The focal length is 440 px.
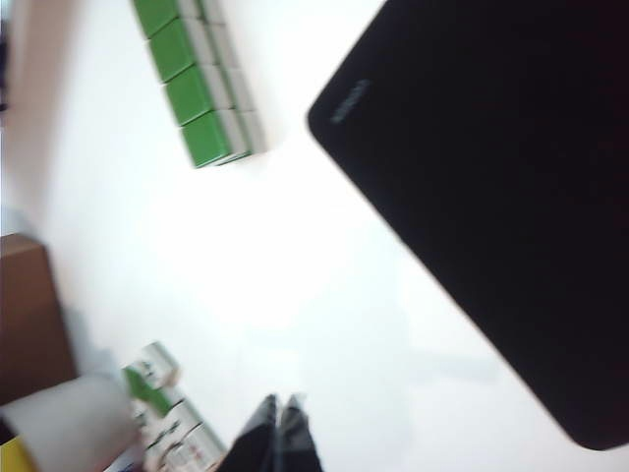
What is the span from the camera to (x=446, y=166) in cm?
27.5

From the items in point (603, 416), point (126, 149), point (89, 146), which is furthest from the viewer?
point (89, 146)

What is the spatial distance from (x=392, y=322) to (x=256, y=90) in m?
0.206

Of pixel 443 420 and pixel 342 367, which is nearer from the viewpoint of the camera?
pixel 443 420

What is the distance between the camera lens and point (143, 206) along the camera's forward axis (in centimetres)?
47.7

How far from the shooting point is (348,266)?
1.128ft

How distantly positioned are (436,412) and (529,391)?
0.074 metres

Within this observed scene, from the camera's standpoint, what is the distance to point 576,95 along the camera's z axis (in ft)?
0.743

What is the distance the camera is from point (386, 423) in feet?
1.208

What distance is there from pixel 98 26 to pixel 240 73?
0.626 feet

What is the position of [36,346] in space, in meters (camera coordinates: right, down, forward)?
(-0.412, 0.158, 0.645)

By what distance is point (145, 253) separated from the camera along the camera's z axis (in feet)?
1.645

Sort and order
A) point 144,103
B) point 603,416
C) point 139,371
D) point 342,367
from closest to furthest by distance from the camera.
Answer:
point 603,416, point 342,367, point 144,103, point 139,371

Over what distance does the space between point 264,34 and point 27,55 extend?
36.7 cm

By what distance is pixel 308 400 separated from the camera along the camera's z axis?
1.366ft

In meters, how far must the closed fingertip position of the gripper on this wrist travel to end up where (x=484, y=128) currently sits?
0.215

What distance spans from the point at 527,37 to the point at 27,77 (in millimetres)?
560

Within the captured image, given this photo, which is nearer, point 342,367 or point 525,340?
point 525,340

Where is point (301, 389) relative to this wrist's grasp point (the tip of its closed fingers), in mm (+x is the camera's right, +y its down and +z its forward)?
(-11, 105, 322)

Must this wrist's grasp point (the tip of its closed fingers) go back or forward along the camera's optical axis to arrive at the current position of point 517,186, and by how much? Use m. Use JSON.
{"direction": "forward", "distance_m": 0.160}

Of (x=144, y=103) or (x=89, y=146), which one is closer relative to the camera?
(x=144, y=103)

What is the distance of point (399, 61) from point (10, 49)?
1.700ft

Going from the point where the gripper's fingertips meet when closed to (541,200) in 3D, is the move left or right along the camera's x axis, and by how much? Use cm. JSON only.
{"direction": "right", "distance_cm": 13.1}

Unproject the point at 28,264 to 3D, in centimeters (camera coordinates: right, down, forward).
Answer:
(-41.0, 3.7, 62.6)

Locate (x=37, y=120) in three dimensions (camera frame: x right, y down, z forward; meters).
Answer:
(-0.351, -0.144, 0.552)

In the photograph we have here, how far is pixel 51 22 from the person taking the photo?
474mm

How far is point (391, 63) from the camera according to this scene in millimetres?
276
